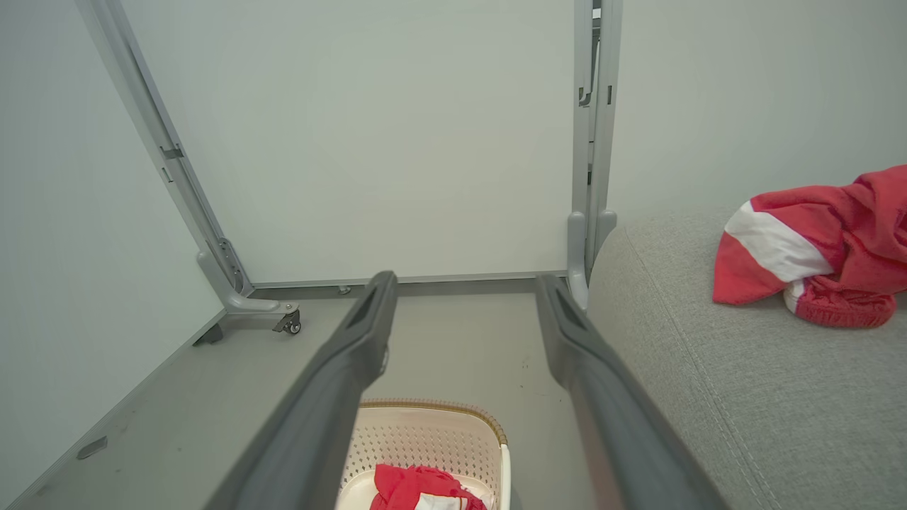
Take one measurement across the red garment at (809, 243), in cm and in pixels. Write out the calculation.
Physical span ~ 10.9 cm
Opposite edges: (809, 186), (809, 320)
Apparent span = 320 - 186 = 134 px
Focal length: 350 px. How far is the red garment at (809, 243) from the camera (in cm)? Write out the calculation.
Distance from the camera = focal length * physical span / apparent span = 350 * 10.9 / 134 = 28.5 cm
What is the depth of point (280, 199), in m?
0.902
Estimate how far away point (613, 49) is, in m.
0.647
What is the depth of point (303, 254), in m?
0.979
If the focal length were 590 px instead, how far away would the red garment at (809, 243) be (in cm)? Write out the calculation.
Distance from the camera = focal length * physical span / apparent span = 590 * 10.9 / 134 = 48.0 cm
